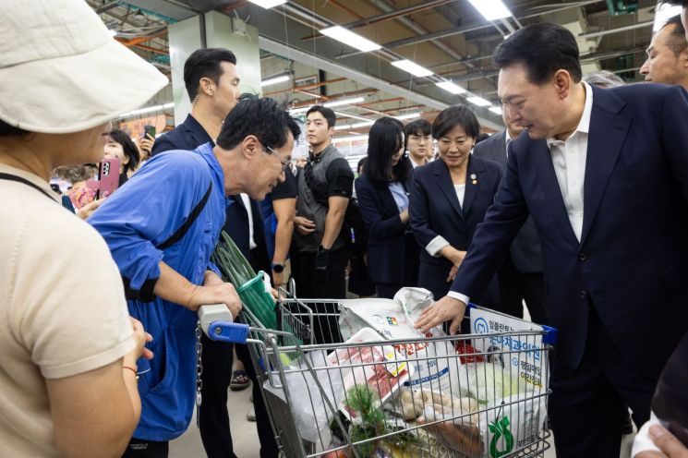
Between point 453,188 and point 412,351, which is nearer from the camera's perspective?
point 412,351

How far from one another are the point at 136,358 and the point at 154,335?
562 mm

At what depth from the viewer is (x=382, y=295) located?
9.89 ft

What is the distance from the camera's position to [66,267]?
1.93ft

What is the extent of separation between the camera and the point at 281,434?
1.33m

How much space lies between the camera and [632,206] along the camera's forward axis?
1251 millimetres

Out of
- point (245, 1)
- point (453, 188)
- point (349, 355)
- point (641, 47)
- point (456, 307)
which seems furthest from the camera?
point (641, 47)

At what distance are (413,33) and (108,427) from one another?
10234mm

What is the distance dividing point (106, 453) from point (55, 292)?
0.26 m

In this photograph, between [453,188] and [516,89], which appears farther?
[453,188]

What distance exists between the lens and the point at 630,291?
4.15 feet

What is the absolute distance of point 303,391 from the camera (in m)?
1.20

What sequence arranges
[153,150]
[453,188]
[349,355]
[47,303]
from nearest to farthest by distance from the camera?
[47,303]
[349,355]
[153,150]
[453,188]

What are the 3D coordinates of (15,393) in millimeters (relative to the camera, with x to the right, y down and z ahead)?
(-461, 231, 646)

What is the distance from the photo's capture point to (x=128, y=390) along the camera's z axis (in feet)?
2.31

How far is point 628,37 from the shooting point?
436 inches

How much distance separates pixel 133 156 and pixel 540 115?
3.07 metres

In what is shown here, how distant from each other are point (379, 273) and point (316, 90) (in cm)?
1077

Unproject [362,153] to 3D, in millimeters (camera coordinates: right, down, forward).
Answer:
(519, -2114, 12945)

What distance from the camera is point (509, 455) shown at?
4.26 ft

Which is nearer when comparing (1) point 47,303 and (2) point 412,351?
(1) point 47,303

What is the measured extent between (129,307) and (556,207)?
50.1 inches

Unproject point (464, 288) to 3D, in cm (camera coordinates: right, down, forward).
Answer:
(43, 21, 162)
